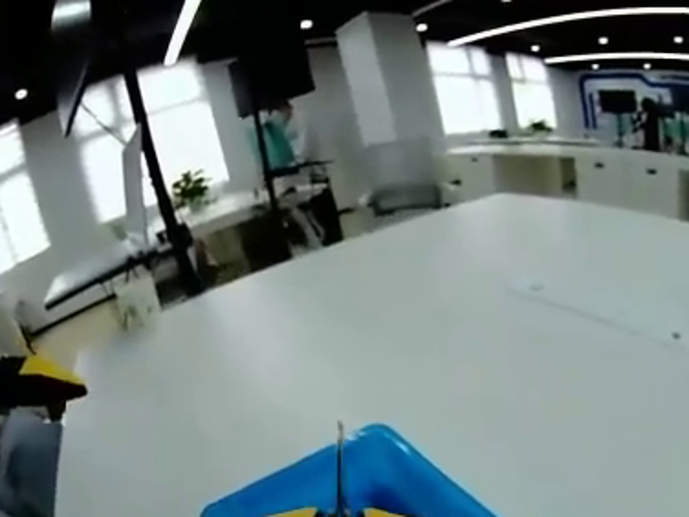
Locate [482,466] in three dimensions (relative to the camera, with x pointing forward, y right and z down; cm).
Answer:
(22.2, 9.6, 13.7)

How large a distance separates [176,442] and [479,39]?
6391 millimetres

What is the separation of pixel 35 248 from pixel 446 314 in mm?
4392

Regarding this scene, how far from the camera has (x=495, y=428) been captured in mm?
254

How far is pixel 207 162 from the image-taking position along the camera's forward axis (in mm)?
4092

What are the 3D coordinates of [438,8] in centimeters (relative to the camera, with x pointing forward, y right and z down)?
(393.6, 114.2, -312.5)

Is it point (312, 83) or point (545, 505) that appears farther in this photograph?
point (312, 83)

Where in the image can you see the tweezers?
(339, 468)

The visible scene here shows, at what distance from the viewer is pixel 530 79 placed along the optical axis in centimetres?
552.3

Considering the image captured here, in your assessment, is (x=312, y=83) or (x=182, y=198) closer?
(x=312, y=83)

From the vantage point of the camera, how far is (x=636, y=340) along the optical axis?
30.8cm

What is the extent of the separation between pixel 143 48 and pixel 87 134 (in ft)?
3.61

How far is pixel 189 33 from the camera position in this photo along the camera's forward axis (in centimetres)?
345.6

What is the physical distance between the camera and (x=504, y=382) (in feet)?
1.00

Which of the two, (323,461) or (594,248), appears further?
(594,248)

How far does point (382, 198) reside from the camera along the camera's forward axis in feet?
8.19

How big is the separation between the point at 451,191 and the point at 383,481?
2.55m

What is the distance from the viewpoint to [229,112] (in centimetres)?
413.9
